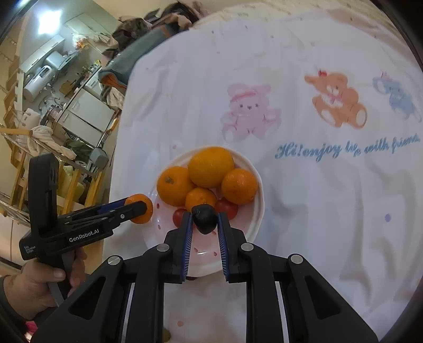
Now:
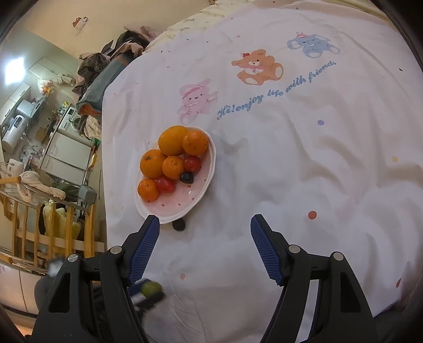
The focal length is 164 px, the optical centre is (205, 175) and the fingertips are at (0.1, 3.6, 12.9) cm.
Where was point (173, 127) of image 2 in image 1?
[213, 150]
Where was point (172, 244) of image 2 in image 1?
[180, 288]
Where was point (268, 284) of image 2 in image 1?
out of view
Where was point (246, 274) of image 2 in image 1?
out of view
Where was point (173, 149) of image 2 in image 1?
[206, 183]
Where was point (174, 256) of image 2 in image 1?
[177, 301]
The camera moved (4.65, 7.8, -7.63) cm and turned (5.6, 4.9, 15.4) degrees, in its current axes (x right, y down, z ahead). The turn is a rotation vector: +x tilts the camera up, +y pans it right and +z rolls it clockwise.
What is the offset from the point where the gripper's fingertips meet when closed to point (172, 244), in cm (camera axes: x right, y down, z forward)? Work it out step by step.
Match in image 1: (180, 288)
Lens distortion: too large to triangulate
Depth by eye: about 25.7 cm
Right of the camera: about -5.5 cm
Down from the camera: about 11.7 cm
Offset = (right, down, depth) - fingertips = (-5.5, 11.7, 25.7) - (0.1, 3.6, 12.9) = (-5.6, 8.1, 12.8) cm
Between the fingers? no
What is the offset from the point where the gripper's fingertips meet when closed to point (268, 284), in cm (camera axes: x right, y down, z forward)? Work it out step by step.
Match in image 1: out of view, so can't triangulate
Depth by eye: about 14.6 cm
Right of the camera: about 7.3 cm
Down from the camera: about 12.4 cm
Offset = (right, down, depth) - fingertips = (7.3, 12.4, 14.6) - (0.1, 3.6, 12.9) = (7.2, 8.8, 1.7) cm
Between the fingers? no
